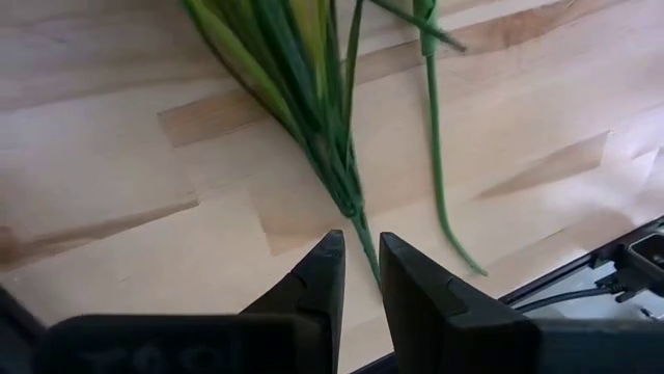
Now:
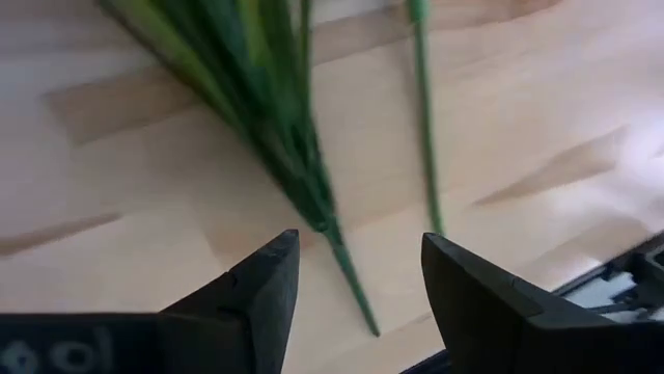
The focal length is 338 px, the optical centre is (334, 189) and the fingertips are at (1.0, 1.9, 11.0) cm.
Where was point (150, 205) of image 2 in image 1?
[222, 194]
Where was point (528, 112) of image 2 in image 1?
[523, 120]
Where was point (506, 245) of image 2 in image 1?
[502, 234]
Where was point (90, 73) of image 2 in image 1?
[193, 95]
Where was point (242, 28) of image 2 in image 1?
[313, 75]
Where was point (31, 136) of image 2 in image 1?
[146, 142]
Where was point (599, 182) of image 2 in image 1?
[586, 178]
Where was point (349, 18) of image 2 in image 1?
[379, 50]
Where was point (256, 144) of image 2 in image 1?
[310, 152]
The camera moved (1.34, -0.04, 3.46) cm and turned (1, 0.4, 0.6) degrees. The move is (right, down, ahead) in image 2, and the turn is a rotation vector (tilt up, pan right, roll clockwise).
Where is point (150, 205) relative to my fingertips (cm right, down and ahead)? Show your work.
Same point in image 1: (222, 194)
Lens distortion: small
Without the rotation = (222, 194) rotated by (-1, -0.4, -0.6) degrees = (219, 201)
Shift in x = 219 - 150 = 69 px
Pixels from centre = 219 - 334 = -115 px
Depth = (focal length × move right - pixels from centre × move ahead) / shift = (338 × 1.34 - (-115) × 3.46) / 69 = (452.92 - (-397.9)) / 69 = 850.82 / 69 = 12.3 cm
Right of the camera = (x - centre x) × depth / focal length = (150 - 334) × 12.3 / 338 = -6.7 cm
Down from the camera = (y - centre y) × depth / focal length = (205 - 189) × 12.3 / 338 = 0.6 cm
From the fingertips = (right, down, depth) - fingertips = (-6.7, 0.6, 12.3) - (1.0, 1.9, 11.0) = (-7.7, -1.3, 1.3) cm
Between the fingers? no
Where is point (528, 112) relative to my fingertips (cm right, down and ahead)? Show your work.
Same point in image 1: (523, 120)
Lens distortion: small
Without the rotation = (523, 120) rotated by (-1, -0.4, -0.6) degrees = (519, 124)
Shift in y = 124 - 112 = 12 px
Pixels from centre = 124 - 189 = -65 px
Depth = (focal length × move down - pixels from centre × move ahead) / shift = (338 × (-0.04) - (-65) × 3.46) / 12 = (-13.52 - (-224.9)) / 12 = 211.38 / 12 = 17.6 cm
Right of the camera ≈ 10.2 cm
Down from the camera ≈ -4.1 cm
From the fingertips = (right, down, depth) - fingertips = (10.2, -4.1, 17.6) - (1.0, 1.9, 11.0) = (9.2, -6.0, 6.6) cm
Between the fingers? no
